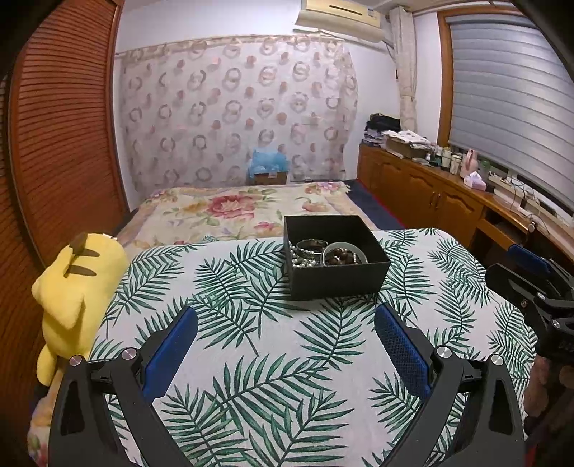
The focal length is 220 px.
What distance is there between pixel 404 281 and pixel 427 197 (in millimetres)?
1395

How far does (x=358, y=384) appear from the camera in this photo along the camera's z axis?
0.601 ft

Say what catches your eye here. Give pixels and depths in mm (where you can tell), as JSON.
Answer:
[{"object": "black open box", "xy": [337, 278], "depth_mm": 260}, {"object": "pearl strand", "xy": [307, 263]}, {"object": "metal bangle", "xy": [311, 246]}, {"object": "wooden sideboard", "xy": [431, 194], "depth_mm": 1305}, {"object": "yellow plush toy", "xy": [72, 287]}, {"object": "floral blanket", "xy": [244, 208], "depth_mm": 1159}]

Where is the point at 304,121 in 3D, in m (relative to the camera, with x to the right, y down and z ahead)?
(0.170, -1.173, 1.879)

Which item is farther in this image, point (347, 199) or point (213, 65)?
point (213, 65)

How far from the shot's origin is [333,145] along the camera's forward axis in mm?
2029

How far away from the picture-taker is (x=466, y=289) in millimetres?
283

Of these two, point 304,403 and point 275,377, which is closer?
point 304,403

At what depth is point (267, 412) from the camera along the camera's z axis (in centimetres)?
16.1

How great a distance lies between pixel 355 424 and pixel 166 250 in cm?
38.3

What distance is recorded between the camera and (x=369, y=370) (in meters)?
0.20

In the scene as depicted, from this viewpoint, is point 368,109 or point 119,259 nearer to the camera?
point 119,259

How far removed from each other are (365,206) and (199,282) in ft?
3.68

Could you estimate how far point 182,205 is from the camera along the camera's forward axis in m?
1.14

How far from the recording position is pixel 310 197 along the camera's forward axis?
1.30 m

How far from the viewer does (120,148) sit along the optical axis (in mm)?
1507

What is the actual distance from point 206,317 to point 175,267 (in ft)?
0.40

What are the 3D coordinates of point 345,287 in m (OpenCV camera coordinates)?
(0.075, 0.055, 0.273)
